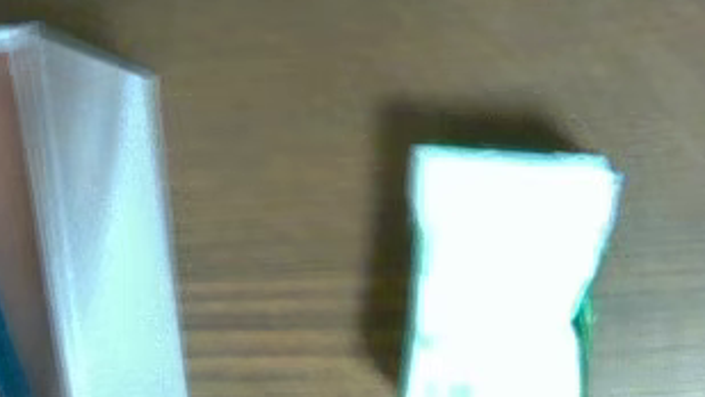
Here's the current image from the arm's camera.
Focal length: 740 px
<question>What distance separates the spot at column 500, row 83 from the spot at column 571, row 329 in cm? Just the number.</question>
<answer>8</answer>
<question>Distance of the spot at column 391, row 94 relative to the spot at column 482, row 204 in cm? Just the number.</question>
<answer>5</answer>
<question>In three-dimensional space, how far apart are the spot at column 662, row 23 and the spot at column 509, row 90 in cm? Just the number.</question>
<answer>5</answer>
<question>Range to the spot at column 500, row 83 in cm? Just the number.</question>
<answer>25</answer>
